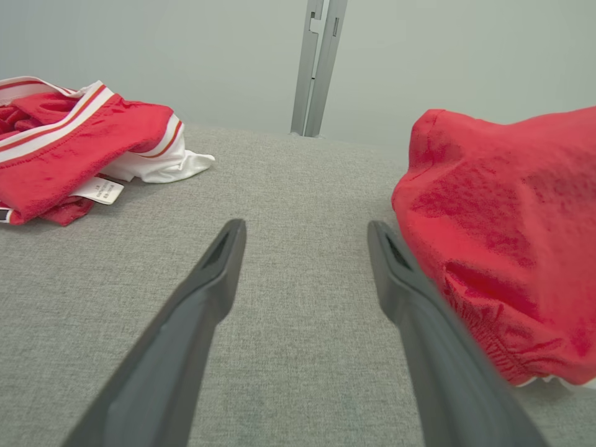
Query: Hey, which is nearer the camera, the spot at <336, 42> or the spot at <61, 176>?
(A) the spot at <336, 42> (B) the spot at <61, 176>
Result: B
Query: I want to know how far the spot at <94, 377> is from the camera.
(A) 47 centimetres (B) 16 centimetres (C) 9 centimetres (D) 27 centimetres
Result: B
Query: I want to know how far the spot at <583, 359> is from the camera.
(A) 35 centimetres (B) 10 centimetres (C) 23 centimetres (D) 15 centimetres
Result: D
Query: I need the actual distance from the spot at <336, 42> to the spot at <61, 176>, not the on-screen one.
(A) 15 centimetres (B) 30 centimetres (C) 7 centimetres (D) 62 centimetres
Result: D
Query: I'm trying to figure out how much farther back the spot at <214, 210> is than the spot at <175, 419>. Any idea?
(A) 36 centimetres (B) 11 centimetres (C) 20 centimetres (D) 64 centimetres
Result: C
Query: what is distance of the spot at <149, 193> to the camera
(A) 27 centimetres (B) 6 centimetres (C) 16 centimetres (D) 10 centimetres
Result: A
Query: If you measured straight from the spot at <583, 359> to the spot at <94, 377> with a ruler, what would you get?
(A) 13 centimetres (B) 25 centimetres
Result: B
